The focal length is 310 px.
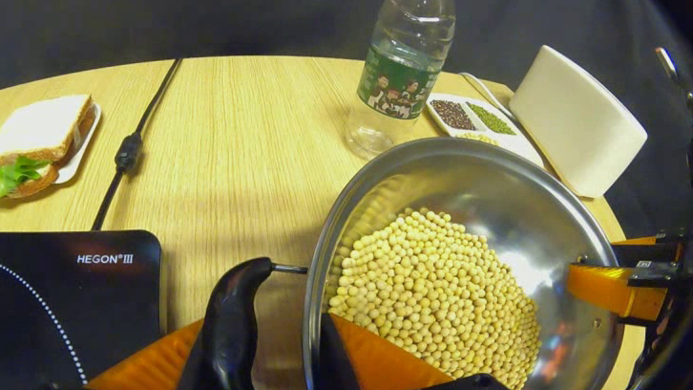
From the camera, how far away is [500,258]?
0.745ft

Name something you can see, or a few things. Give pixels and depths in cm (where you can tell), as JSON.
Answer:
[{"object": "black glass induction cooktop", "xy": [20, 313]}, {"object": "round wooden table", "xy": [240, 131], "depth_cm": 27.3}]

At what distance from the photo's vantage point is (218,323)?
0.341ft

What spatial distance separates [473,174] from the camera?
0.22m

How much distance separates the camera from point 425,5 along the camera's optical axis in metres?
0.17

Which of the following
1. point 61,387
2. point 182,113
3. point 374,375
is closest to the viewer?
point 61,387

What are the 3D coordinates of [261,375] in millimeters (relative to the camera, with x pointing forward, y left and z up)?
(140, 40, -116)

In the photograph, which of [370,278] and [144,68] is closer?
[370,278]

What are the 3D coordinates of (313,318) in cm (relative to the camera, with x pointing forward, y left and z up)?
(11.4, 1.1, -5.6)

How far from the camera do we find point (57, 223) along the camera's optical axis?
154 mm

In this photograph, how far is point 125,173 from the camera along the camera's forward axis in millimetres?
204

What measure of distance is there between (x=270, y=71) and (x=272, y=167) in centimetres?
21.4

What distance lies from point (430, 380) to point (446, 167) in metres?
0.16

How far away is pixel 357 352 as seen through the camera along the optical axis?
0.347ft

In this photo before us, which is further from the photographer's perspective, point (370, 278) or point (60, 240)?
point (370, 278)

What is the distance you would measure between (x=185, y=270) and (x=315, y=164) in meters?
0.15

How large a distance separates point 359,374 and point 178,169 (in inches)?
8.59

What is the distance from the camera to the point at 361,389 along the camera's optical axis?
80 mm
